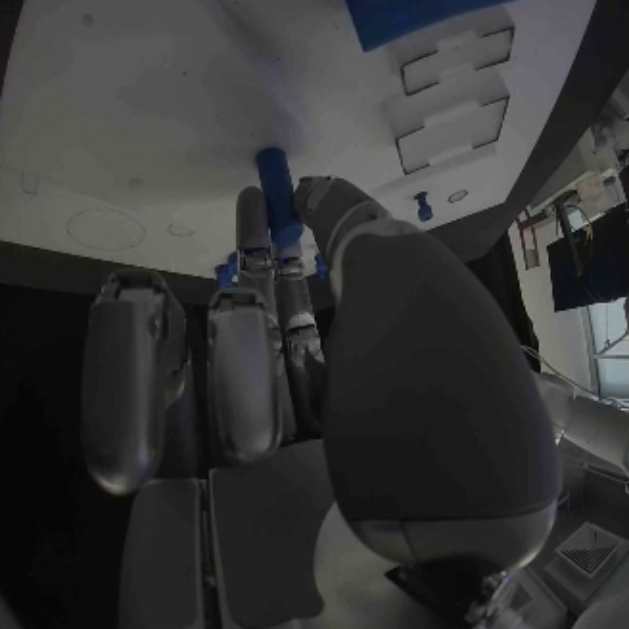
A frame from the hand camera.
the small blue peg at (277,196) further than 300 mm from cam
No
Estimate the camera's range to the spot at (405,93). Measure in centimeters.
9.9 cm
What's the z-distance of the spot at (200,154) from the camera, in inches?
4.4 in
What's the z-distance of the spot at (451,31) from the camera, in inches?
2.9 in
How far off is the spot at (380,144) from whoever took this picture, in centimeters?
15.0 cm
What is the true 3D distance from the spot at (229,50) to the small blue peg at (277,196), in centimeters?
6.5 cm
